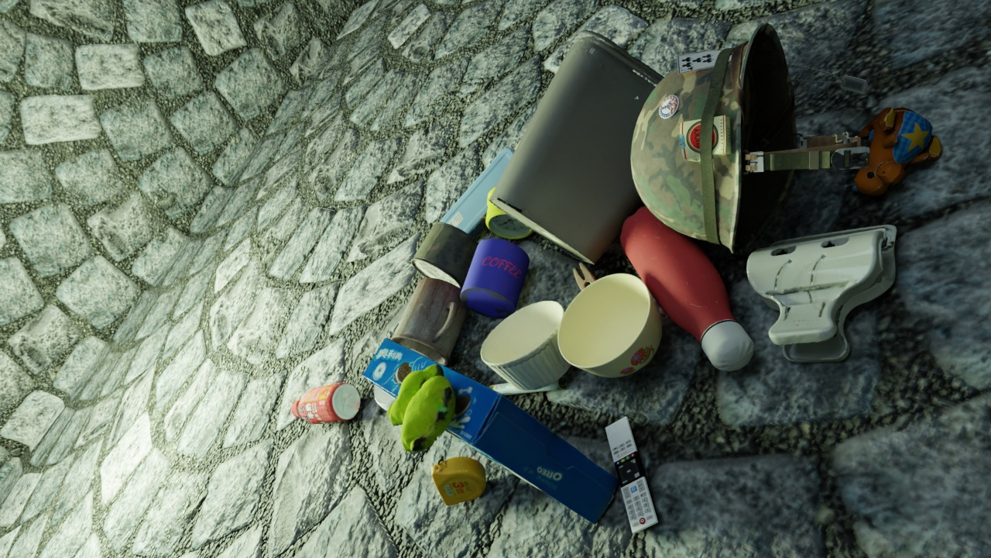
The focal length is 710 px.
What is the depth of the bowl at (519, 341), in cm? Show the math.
Edges: (527, 305), (527, 392)
True size ≈ 10.7 cm
Size in the image = 392 − 305 = 87 px
Depth = focal length × true size ÷ size in the image = 710 × 10.7 ÷ 87 = 87.3 cm
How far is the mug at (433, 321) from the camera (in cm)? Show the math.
Edges: (450, 283), (418, 352)
True size ≈ 10.9 cm
Size in the image = √((450 − 418)² + (352 − 283)²) = 76 px
Depth = focal length × true size ÷ size in the image = 710 × 10.9 ÷ 76 = 101.8 cm
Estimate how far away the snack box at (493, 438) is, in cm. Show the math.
Edges: (375, 351), (611, 502)
True size ≈ 29.9 cm
Size in the image = √((611 − 375)² + (502 − 351)²) = 280 px
Depth = focal length × true size ÷ size in the image = 710 × 29.9 ÷ 280 = 75.8 cm
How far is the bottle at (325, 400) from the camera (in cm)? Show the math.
Edges: (290, 408), (360, 399)
True size ≈ 11.5 cm
Size in the image = √((360 − 290)² + (408 − 399)²) = 71 px
Depth = focal length × true size ÷ size in the image = 710 × 11.5 ÷ 71 = 115.0 cm
